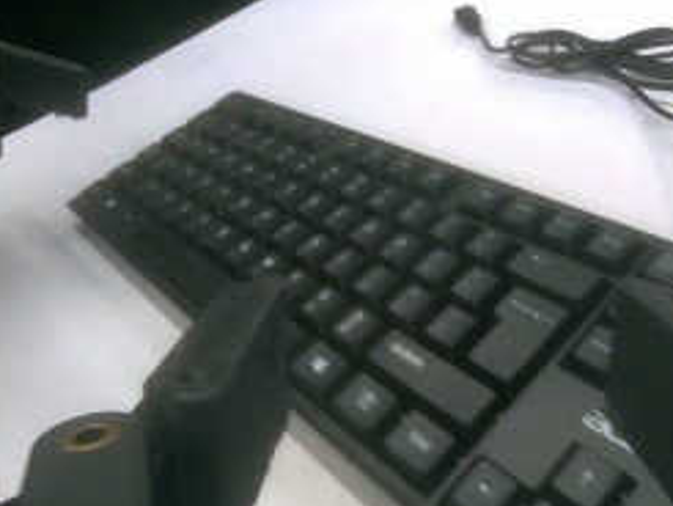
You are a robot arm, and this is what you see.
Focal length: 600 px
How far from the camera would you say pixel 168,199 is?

32cm

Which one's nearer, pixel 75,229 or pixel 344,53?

pixel 75,229

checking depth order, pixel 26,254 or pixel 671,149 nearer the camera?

pixel 671,149

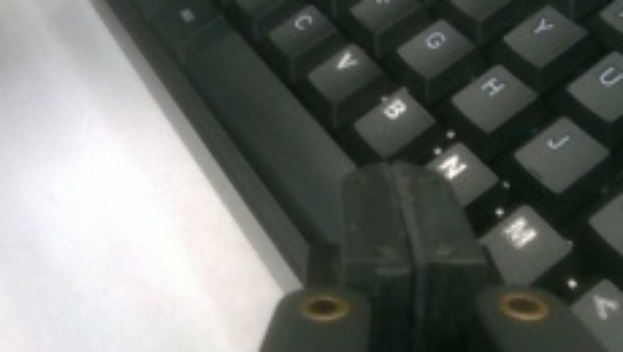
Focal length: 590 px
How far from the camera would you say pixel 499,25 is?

13cm

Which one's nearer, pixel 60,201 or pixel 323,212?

pixel 323,212

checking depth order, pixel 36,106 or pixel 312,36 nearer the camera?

pixel 312,36

